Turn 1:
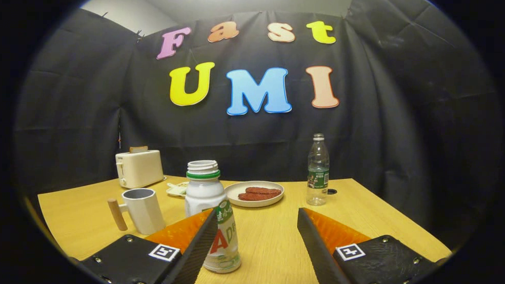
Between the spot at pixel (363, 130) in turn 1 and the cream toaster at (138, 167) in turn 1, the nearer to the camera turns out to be the cream toaster at (138, 167) in turn 1.
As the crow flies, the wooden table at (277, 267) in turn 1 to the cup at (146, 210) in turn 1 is 0.280 metres.
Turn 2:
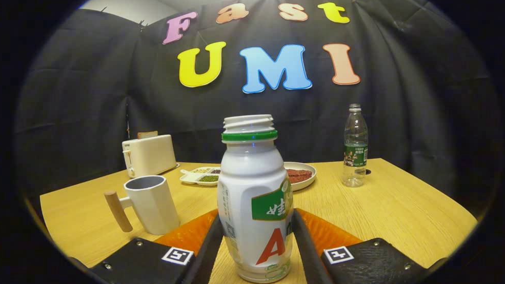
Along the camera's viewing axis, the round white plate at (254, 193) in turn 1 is 0.542 metres out.
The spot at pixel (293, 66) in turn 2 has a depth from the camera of 0.781 metres.
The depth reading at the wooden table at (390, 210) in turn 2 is 0.205 metres.
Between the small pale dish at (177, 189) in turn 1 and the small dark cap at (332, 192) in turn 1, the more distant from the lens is the small pale dish.
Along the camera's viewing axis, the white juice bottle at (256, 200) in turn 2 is 0.097 metres out.
